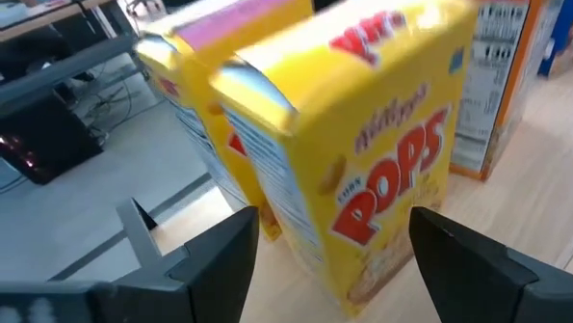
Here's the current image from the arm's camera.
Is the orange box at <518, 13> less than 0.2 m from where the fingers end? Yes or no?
yes
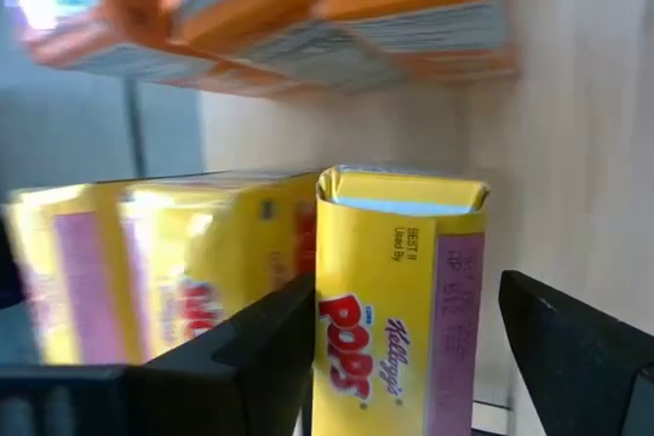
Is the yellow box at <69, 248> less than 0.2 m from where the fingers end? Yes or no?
yes
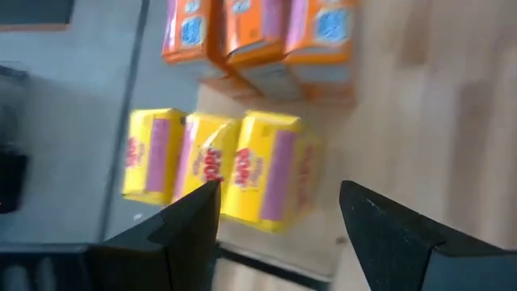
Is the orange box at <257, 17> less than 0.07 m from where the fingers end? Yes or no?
no
